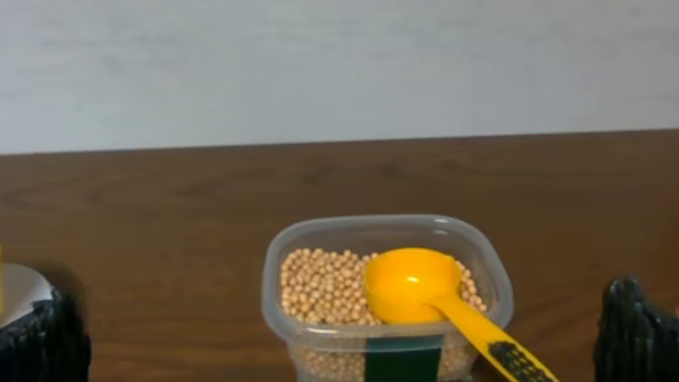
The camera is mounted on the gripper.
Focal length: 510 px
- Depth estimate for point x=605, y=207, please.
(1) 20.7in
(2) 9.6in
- (1) 20.7in
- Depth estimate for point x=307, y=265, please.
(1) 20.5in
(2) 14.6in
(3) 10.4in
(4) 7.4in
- (2) 14.6in
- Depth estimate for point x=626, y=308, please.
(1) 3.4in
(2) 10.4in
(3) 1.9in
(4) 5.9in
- (1) 3.4in
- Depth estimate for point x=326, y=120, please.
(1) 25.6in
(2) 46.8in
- (1) 25.6in
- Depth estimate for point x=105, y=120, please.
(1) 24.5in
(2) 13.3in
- (1) 24.5in
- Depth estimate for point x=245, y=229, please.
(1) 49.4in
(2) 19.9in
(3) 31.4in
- (2) 19.9in
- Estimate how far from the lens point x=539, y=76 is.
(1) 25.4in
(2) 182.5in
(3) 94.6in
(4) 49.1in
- (1) 25.4in
